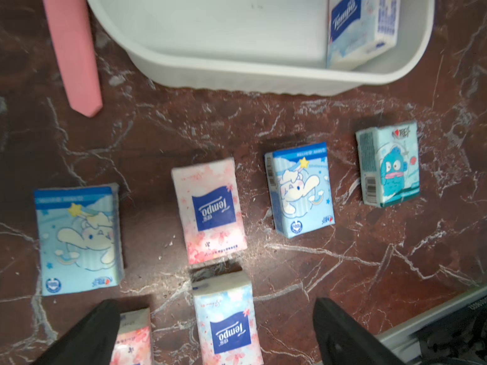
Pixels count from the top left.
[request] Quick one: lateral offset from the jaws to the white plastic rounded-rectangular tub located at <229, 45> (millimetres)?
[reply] 13 mm right
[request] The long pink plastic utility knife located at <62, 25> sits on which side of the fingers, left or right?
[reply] left
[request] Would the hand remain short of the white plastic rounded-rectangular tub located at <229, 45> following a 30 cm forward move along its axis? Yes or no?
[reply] no
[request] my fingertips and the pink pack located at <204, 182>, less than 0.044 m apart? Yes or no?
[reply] no
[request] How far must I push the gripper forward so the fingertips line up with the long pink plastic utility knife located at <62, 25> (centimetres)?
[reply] roughly 13.3 cm
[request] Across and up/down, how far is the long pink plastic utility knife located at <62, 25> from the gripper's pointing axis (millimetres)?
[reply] 116 mm left; 119 mm up
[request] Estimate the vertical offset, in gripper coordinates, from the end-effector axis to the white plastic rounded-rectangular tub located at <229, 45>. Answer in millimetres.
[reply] 110 mm up
